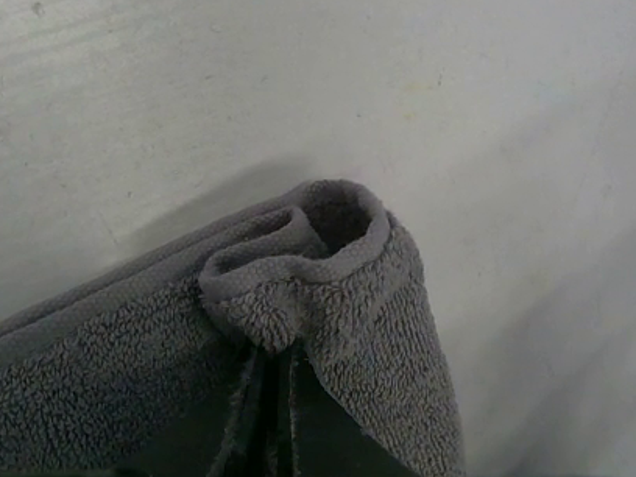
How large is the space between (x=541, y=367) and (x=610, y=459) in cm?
9.6

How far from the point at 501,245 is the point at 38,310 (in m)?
0.16

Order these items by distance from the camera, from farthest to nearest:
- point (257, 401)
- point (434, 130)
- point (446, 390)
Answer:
point (434, 130) → point (446, 390) → point (257, 401)

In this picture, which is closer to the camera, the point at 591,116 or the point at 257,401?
the point at 257,401

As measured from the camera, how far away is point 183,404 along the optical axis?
152 millimetres

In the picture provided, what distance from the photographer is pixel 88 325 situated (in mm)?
137

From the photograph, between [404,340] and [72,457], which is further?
[404,340]

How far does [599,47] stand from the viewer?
0.820ft

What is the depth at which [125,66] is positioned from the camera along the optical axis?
137mm

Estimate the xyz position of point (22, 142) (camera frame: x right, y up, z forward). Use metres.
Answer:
(-0.062, 0.020, 0.126)

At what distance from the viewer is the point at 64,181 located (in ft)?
0.43

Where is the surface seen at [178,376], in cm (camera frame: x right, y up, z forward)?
(-3.5, -3.4, 15.0)

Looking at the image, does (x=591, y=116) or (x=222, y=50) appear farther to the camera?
(x=591, y=116)

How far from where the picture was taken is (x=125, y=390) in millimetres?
143

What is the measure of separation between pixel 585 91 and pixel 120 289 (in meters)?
0.20

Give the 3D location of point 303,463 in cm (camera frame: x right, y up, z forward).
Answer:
(-0.2, -2.8, 7.6)

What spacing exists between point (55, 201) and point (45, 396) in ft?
0.14

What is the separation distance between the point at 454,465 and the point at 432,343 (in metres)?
0.04

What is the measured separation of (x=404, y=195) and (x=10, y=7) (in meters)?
0.12

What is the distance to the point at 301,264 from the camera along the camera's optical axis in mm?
142

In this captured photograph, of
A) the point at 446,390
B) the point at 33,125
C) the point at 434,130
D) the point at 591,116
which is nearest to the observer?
the point at 33,125

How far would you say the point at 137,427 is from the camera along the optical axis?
0.15m

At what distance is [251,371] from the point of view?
4.65 inches
